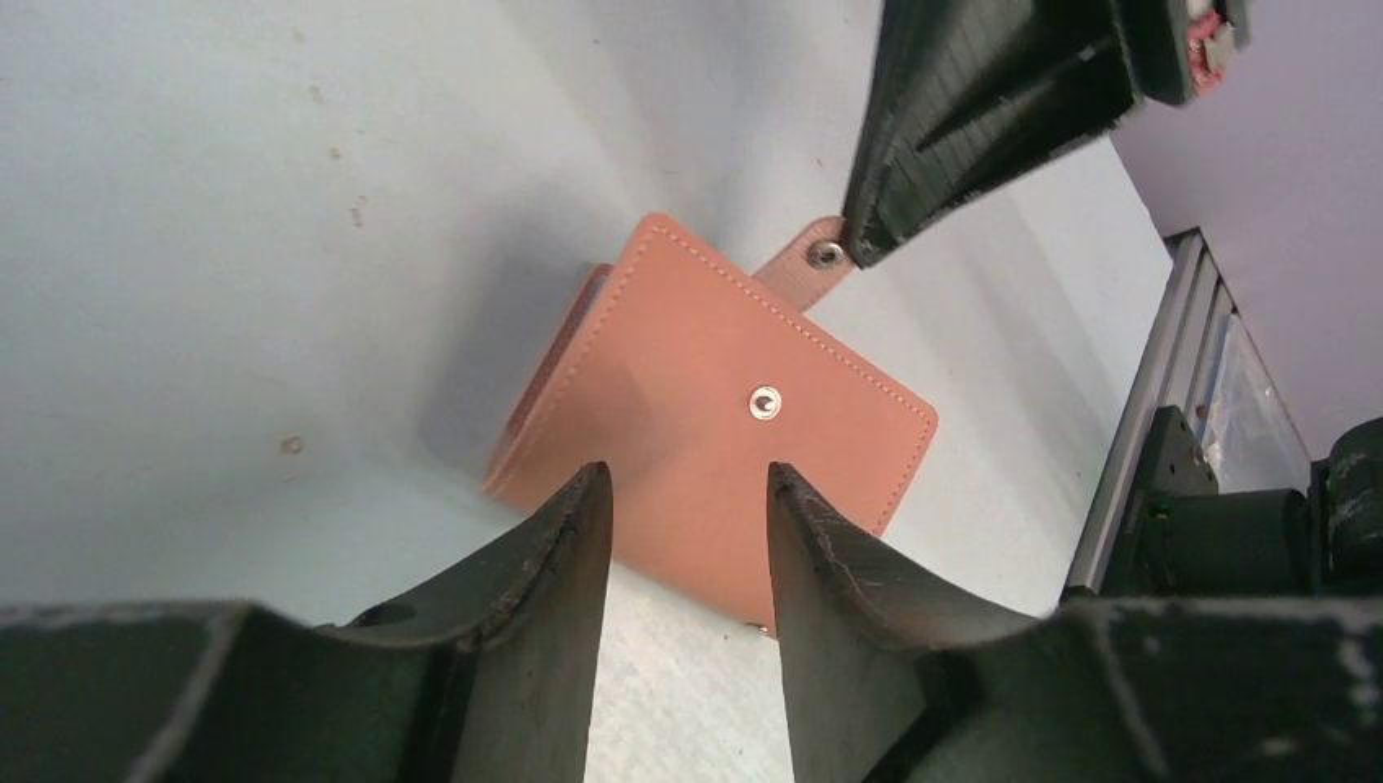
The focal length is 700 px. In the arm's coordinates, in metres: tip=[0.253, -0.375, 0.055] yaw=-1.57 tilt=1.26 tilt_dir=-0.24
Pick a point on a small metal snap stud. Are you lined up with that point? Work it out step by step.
Small metal snap stud: at (765, 400)
Spot straight below the gripper: (627, 492)
Offset right in the picture ≈ 0.030 m
Offset up in the picture ≈ 0.024 m
Picture right, in the arm's axes = (cos(yaw), sin(yaw)) = (cos(-1.57), sin(-1.57)) = (0.001, -1.000)
Picture up, in the arm's axes = (-sin(yaw), cos(yaw)) = (1.000, 0.001)
Move = offset right · picture right + offset up · picture up = 0.030 · (0.001, -1.000) + 0.024 · (1.000, 0.001) = (0.024, -0.030) m
Goal = tip + move = (0.253, -0.375) + (0.024, -0.030) = (0.277, -0.405) m
Length of the move = √(0.024² + (-0.030)²) = 0.038 m
Lined up (within 0.02 m)? 0.038 ≥ 0.02, so no
